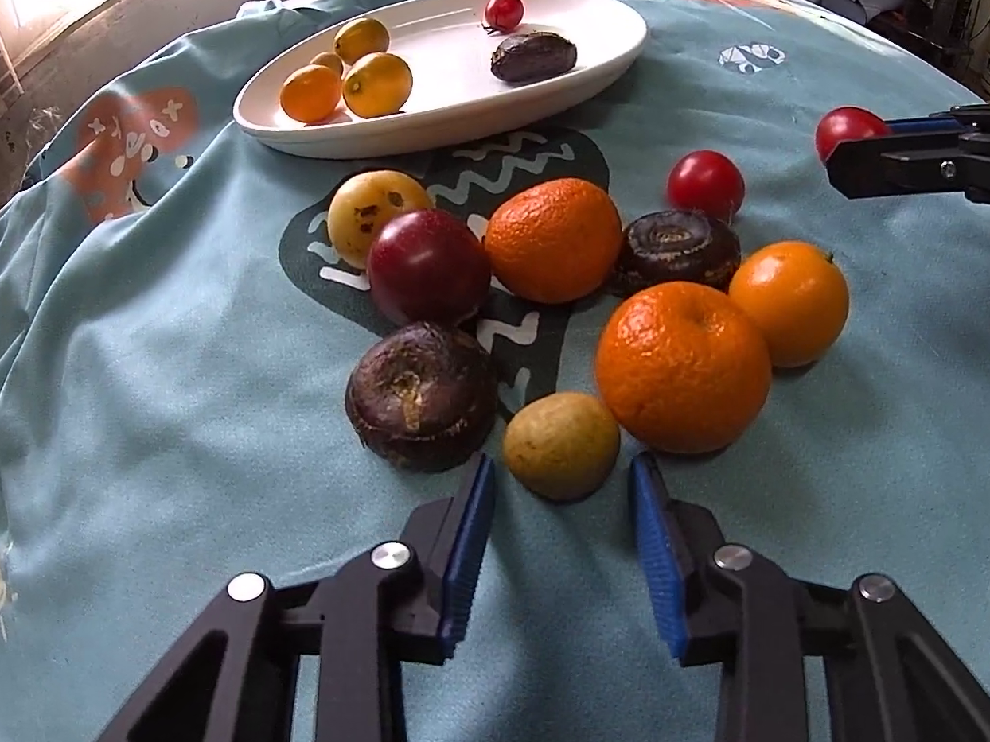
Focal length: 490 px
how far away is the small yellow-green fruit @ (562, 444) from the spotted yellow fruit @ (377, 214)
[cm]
about 10.0 centimeters
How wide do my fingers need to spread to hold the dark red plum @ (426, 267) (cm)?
about 3.8 centimeters
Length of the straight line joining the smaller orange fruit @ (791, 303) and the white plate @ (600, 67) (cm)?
about 14.1 centimeters
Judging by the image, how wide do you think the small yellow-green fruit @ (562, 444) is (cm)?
about 2.8 centimeters
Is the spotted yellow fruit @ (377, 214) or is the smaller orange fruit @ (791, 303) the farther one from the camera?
the spotted yellow fruit
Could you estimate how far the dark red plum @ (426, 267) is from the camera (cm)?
about 13.8 centimeters
